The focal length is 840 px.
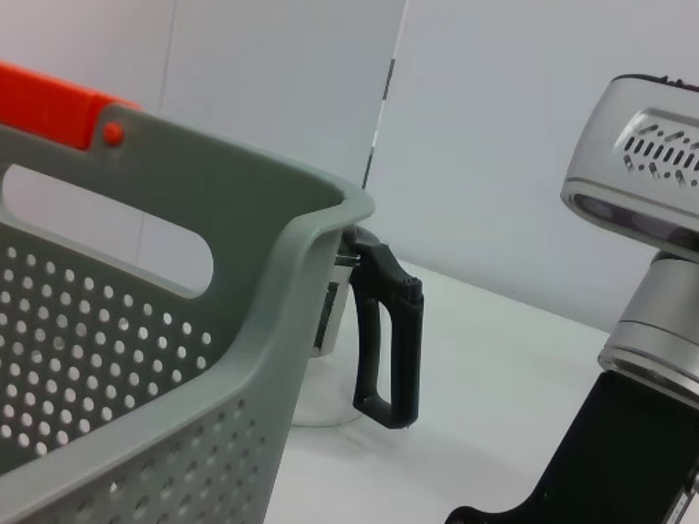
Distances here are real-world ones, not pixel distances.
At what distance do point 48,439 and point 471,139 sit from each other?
23.60 inches

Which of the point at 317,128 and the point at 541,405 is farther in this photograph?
the point at 317,128

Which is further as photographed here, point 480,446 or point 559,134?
point 559,134

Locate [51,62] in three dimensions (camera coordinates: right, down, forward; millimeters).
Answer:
(-166, -111, 475)

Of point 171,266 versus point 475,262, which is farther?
point 475,262

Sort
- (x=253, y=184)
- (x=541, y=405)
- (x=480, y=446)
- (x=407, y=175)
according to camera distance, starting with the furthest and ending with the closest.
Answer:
(x=407, y=175), (x=541, y=405), (x=480, y=446), (x=253, y=184)

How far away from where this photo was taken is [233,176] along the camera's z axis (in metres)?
0.304

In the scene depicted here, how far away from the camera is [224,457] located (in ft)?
0.757

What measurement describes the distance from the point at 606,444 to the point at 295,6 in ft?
1.606

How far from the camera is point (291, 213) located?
29.4cm

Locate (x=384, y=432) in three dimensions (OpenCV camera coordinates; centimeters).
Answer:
(2.2, 10.8, 52.5)

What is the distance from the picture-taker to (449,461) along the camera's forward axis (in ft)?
1.670

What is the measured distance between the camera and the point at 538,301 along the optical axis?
2.856 feet

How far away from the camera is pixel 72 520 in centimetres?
17.0

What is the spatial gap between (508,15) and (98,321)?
0.611 meters

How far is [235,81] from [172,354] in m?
0.357

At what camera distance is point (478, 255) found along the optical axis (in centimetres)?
88.5

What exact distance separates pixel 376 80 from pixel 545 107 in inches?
6.76

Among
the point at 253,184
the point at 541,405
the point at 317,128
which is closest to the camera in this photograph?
the point at 253,184

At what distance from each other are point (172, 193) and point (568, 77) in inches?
23.40

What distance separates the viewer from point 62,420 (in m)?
0.358

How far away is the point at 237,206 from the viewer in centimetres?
30.5

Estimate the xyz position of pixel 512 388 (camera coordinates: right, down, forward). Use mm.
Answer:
(125, 97, 638)
